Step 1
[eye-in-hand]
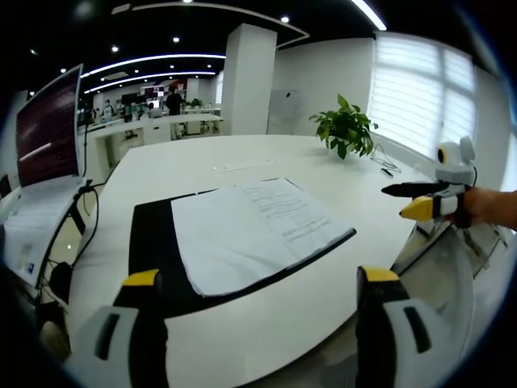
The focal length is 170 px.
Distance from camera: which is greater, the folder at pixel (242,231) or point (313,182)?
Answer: point (313,182)
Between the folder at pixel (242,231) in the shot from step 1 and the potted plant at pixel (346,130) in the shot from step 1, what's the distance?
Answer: about 31.8 in
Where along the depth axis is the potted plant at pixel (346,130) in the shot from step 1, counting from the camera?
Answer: about 31.5 in
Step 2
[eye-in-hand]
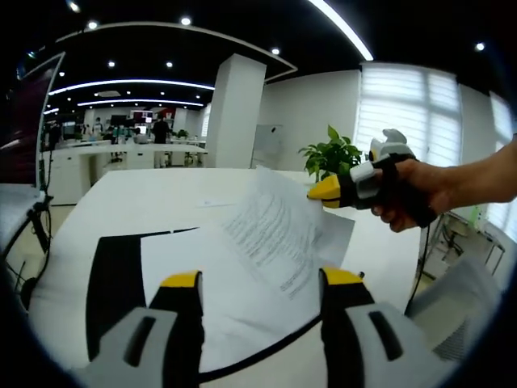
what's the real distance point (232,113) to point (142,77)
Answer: about 134.6 in
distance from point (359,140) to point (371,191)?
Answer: about 100.3 in
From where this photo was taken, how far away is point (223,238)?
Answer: about 13.7 in
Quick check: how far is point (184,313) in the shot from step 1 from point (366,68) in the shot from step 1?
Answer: about 123.7 in
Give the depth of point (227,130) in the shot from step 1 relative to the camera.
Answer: about 114.2 in
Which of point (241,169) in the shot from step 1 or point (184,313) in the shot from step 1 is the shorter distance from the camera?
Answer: point (184,313) in the shot from step 1
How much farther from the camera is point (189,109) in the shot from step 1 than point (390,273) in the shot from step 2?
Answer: 160.9 in
